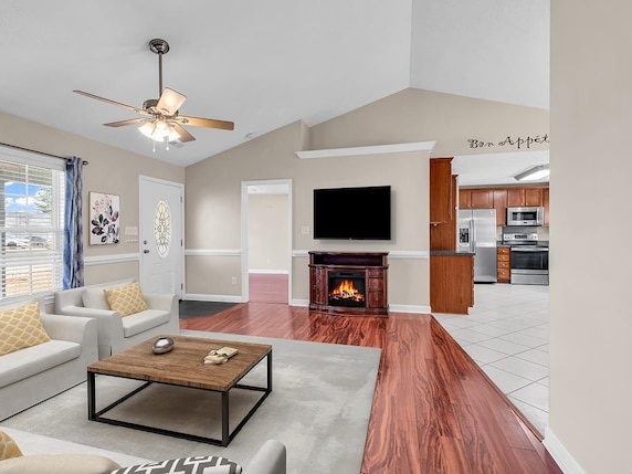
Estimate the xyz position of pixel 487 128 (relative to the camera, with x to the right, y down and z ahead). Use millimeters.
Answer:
(2857, -1803, 5432)

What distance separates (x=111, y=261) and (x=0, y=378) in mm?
2595

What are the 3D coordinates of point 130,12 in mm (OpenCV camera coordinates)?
(-1433, -1735, 2484)

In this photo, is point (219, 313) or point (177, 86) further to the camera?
point (219, 313)

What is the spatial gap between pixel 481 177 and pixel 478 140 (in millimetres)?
2056

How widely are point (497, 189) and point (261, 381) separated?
7.88 metres

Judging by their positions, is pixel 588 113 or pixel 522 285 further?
pixel 522 285

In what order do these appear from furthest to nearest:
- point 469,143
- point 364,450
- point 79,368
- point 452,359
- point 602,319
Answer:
point 469,143 → point 452,359 → point 79,368 → point 364,450 → point 602,319

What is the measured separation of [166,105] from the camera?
2.39 m

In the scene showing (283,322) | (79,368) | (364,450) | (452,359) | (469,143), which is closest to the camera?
(364,450)

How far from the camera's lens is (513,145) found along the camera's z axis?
535cm

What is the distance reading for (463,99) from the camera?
18.0 ft

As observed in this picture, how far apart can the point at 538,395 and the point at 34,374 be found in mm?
3768

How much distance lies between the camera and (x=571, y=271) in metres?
1.72

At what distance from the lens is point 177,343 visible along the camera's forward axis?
8.50ft

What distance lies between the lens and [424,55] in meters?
4.53

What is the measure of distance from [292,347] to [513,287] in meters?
6.18

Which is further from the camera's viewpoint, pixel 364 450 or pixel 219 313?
pixel 219 313

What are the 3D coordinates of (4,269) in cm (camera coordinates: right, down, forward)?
(-315, 32, 323)

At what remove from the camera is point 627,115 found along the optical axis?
4.32 ft

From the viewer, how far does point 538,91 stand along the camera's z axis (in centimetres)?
476

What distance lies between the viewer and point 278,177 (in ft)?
18.6

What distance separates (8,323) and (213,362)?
1711 millimetres
